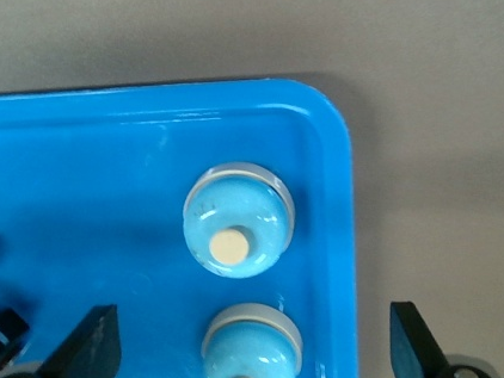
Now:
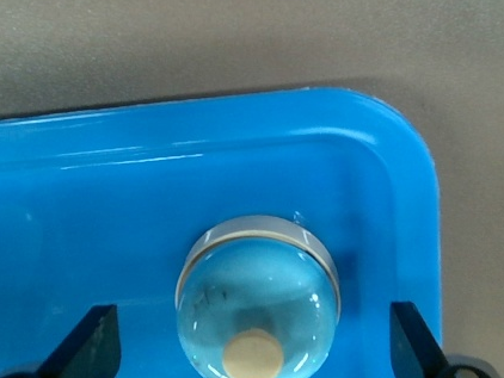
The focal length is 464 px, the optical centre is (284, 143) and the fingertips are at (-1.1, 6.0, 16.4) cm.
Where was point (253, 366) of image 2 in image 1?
[229, 251]
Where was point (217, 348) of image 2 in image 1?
[207, 241]
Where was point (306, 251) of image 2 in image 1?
[271, 186]
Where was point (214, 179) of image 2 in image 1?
[213, 136]
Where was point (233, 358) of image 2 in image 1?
[216, 245]
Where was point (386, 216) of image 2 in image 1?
[319, 165]
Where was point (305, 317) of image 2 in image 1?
[265, 226]
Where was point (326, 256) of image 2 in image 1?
[285, 192]
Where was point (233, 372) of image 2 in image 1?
[216, 255]
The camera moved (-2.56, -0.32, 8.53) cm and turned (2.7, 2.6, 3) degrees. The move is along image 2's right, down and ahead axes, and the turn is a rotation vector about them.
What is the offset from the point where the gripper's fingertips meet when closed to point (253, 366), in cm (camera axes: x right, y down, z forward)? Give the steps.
Match in image 1: (229, 251)
Lens distortion: small
Without the rotation = (229, 251) rotated by (-2.7, -2.6, -3) degrees = (213, 278)
Parallax in y = 278 - 366 = -88 px
Pixels from centre = 278 - 143 = 135 px
Depth = (focal length * move down - pixels from centre * move ahead) / parallax = (464 * (-0.32) - 135 * 8.53) / (-88) = (-148.48 - 1151.55) / (-88) = -1300.03 / (-88) = 14.8 cm
Right of the camera = (x - centre x) * depth / focal length = (253 - 284) * 14.8 / 464 = -1.0 cm
Down from the camera = (y - centre y) * depth / focal length = (366 - 143) * 14.8 / 464 = 7.1 cm
From the fingertips = (right, down, depth) - fingertips = (-1.0, 7.1, 14.8) - (-1.1, 6.0, 16.4) = (0.1, 1.1, -1.6) cm
Is that point where the fingertips would close? maybe
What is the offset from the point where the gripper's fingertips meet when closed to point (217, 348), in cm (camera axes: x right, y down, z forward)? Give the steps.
Match in image 1: (207, 241)
Lens distortion: small
Without the rotation = (207, 241) rotated by (-2.7, -2.6, -3) degrees = (190, 270)
Parallax in y = 270 - 348 = -78 px
Pixels from centre = 270 - 143 = 127 px
Depth = (focal length * move down - pixels from centre * move ahead) / parallax = (464 * (-0.32) - 127 * 8.53) / (-78) = (-148.48 - 1083.31) / (-78) = -1231.79 / (-78) = 15.8 cm
Right of the camera = (x - centre x) * depth / focal length = (217 - 284) * 15.8 / 464 = -2.3 cm
Down from the camera = (y - centre y) * depth / focal length = (348 - 143) * 15.8 / 464 = 7.0 cm
From the fingertips = (right, down, depth) - fingertips = (-2.3, 7.0, 15.8) - (-1.1, 6.0, 16.4) = (-1.2, 1.0, -0.6) cm
Is that point where the fingertips would close? yes
